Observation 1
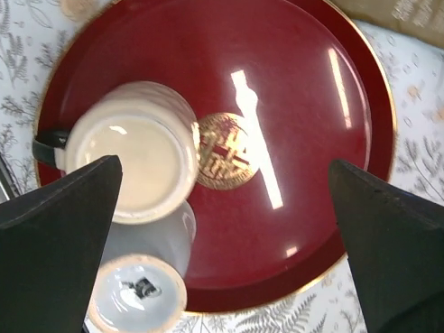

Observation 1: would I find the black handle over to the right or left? left
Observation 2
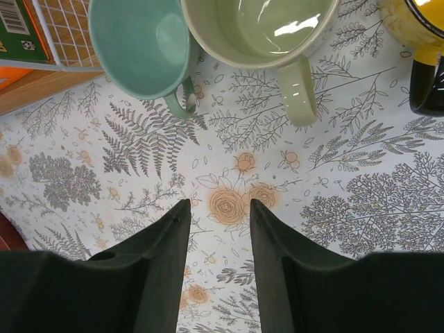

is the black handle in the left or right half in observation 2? right
